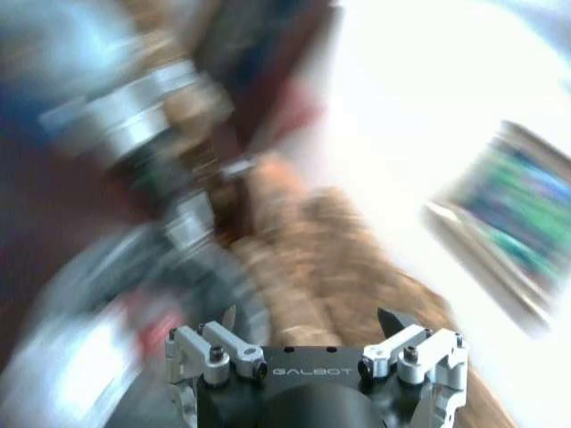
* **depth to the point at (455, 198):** 136.5 cm
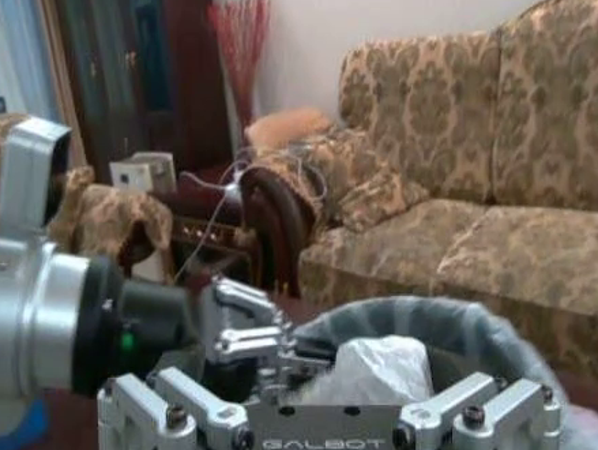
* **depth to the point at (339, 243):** 166.1 cm
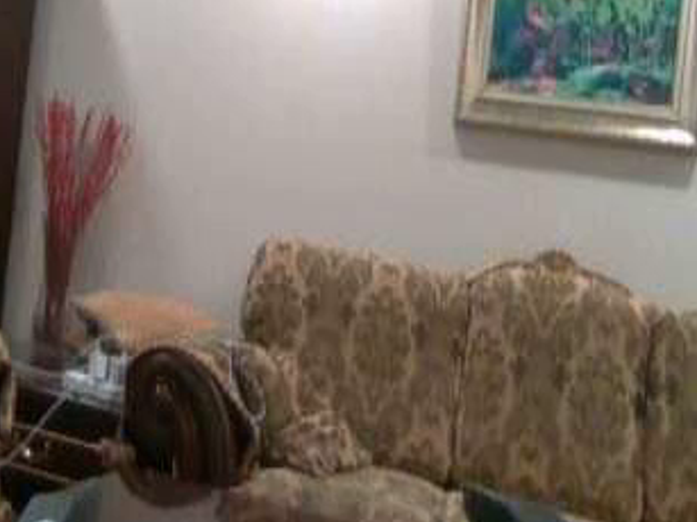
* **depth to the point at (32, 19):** 302.9 cm
